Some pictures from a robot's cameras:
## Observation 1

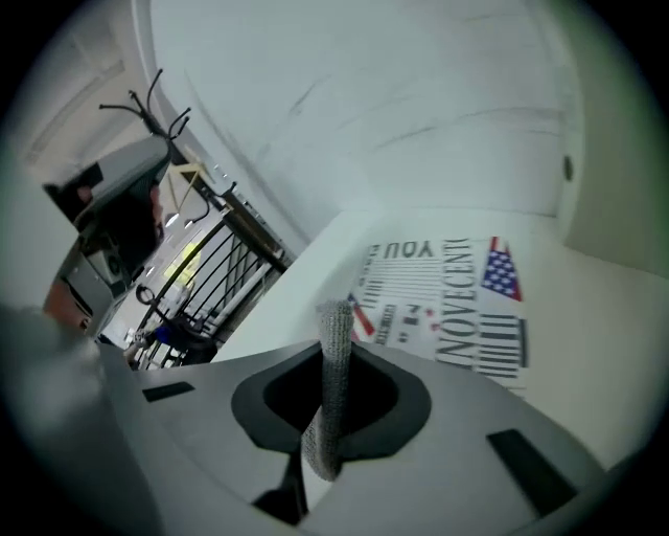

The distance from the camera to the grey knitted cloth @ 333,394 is 8.0cm.
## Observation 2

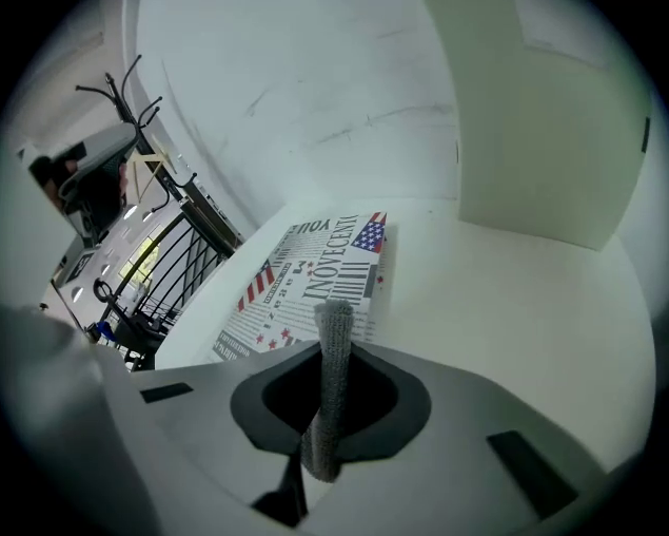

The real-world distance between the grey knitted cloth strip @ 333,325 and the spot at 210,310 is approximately 32.4cm.
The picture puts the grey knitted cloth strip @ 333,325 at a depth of 8.7cm.
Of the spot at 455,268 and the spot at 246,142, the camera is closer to the spot at 455,268.
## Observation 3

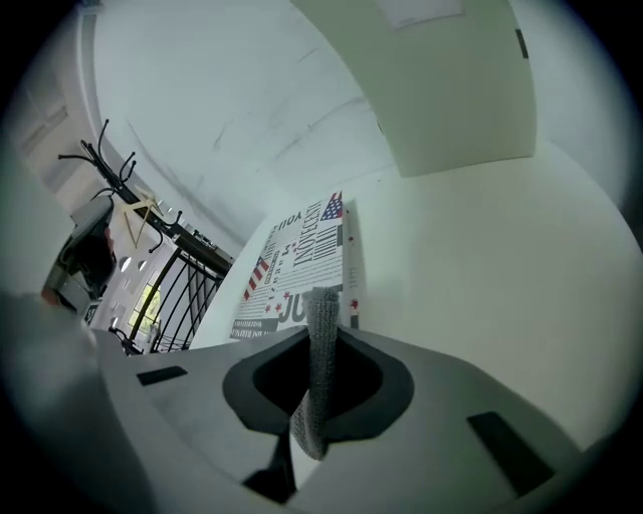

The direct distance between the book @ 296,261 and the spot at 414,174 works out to 22.8cm.
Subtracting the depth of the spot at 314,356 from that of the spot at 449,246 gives 3.9cm.
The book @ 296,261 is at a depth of 19.2cm.
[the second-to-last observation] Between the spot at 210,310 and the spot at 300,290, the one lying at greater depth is the spot at 210,310.
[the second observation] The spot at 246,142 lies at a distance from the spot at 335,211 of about 36.3cm.
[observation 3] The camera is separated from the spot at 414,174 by 20.6cm.
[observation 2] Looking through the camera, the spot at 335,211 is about 32.6cm away.
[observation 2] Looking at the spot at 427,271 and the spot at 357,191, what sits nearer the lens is the spot at 427,271.
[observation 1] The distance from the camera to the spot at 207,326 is 196.3cm.
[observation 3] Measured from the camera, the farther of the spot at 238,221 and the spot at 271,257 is the spot at 238,221.
